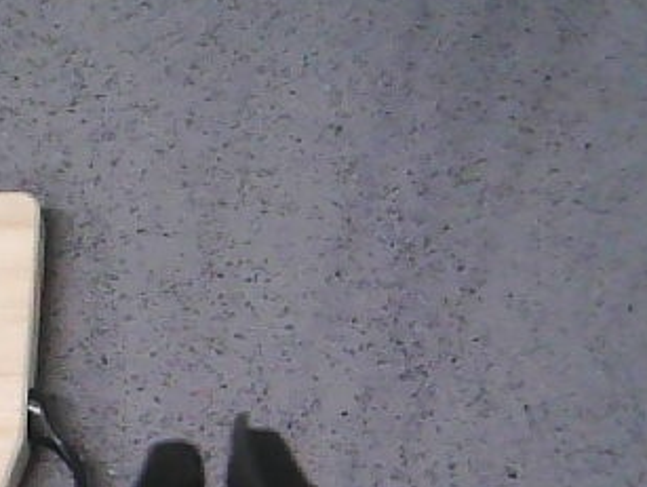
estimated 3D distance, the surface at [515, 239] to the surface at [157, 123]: 15.5 cm.
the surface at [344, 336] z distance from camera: 38.6 cm.
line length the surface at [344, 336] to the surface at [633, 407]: 10.4 cm.
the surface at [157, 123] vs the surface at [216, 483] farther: The surface at [157, 123].
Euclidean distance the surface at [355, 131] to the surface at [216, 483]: 16.6 cm.
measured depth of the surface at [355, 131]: 44.1 cm.
